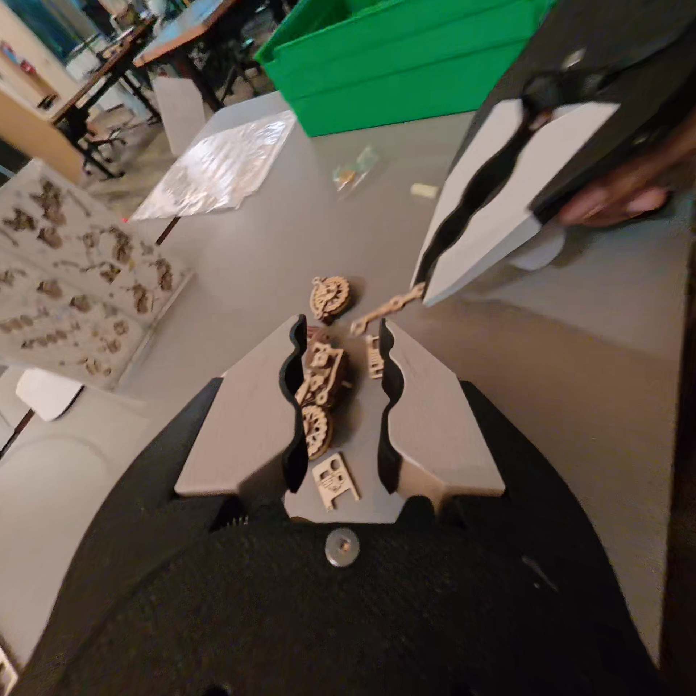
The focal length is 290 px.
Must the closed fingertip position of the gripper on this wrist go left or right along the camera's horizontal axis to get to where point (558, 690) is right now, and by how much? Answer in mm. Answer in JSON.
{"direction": "right", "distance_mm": 27}

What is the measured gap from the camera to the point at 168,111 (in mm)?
2027

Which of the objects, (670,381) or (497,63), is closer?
(670,381)

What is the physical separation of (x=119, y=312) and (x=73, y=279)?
0.05 metres

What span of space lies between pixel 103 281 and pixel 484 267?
37.8cm

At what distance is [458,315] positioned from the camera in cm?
21.1

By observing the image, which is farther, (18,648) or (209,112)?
(209,112)

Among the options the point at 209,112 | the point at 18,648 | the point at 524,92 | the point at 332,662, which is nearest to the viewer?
the point at 332,662

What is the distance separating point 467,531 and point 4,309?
1.300 feet

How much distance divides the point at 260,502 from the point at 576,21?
0.708 feet

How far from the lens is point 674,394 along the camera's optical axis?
0.15 m

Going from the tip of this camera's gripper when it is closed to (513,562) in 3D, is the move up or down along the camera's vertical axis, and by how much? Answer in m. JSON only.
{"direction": "down", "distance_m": 0.050}

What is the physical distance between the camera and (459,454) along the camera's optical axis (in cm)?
7.1

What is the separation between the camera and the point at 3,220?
10.43 inches

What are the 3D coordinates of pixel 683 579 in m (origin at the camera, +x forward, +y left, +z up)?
(0.124, -0.143, -0.098)

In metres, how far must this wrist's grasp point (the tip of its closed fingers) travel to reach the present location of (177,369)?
0.24

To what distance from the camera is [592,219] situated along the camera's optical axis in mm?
168

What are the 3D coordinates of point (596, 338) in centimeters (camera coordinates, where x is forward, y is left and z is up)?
(17.1, -14.6, 0.6)

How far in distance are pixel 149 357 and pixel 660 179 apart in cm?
43.4

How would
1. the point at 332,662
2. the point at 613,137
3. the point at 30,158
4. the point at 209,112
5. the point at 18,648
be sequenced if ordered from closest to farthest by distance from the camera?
the point at 332,662 → the point at 613,137 → the point at 18,648 → the point at 30,158 → the point at 209,112

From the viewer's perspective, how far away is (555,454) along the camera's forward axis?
6.09 inches

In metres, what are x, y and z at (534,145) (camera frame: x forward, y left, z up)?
(0.127, -0.082, 0.088)

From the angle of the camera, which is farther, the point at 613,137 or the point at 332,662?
the point at 613,137

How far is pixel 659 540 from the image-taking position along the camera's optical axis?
12.7 cm

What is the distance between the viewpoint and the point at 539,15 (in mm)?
232

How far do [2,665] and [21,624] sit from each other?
0.077 ft

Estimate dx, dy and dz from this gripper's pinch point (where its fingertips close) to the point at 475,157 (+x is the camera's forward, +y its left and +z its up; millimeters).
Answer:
(1, -67, 86)
